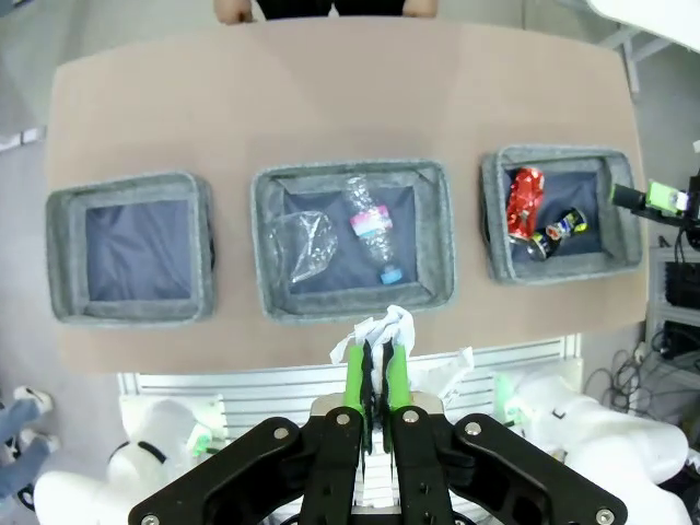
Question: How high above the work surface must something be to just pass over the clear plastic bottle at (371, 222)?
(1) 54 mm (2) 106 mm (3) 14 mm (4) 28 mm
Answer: 1

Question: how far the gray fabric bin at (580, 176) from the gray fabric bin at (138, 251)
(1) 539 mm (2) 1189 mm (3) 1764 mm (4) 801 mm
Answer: 4

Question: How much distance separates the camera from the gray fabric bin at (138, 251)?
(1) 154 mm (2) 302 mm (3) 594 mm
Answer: 3

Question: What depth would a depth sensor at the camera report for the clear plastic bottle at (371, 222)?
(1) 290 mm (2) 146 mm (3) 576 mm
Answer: 3

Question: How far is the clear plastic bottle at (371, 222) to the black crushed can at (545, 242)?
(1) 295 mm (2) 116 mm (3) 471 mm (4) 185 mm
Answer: 1

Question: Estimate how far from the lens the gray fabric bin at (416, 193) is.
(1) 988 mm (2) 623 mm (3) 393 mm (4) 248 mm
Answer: 2

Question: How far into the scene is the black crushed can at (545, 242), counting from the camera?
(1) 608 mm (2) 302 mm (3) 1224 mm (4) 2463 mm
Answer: 1

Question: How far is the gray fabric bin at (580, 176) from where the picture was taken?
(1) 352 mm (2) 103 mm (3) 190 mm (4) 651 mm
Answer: 4

